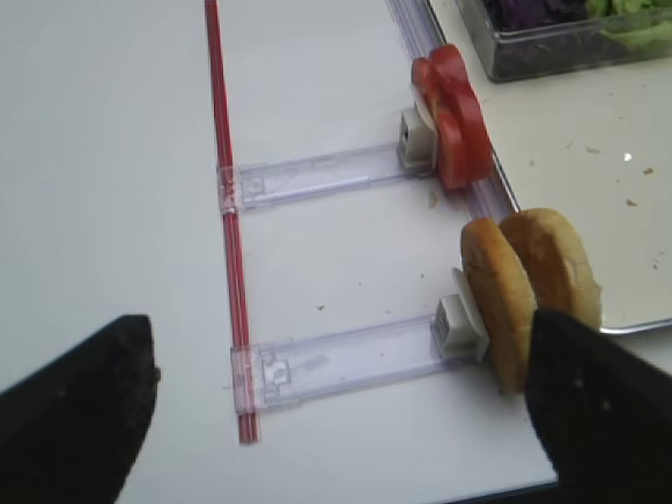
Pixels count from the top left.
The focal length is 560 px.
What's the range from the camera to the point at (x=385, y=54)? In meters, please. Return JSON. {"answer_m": 0.463}
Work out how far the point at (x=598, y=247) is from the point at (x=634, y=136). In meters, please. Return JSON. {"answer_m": 0.100}
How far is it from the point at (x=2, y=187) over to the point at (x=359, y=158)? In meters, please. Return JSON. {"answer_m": 0.264}
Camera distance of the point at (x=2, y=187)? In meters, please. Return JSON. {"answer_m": 0.422}
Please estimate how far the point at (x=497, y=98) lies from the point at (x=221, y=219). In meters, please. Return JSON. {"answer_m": 0.227}
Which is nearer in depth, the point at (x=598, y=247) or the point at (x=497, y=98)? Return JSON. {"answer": "point at (x=598, y=247)"}
